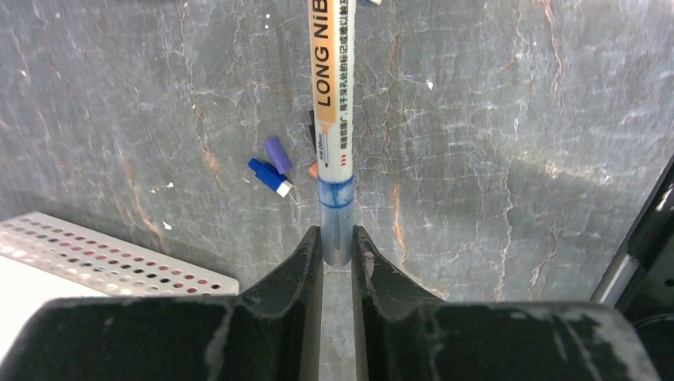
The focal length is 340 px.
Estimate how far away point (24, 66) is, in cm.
33.5
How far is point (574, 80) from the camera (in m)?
0.22
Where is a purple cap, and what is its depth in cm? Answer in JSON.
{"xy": [273, 144], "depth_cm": 28.1}
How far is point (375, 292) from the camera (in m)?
0.08
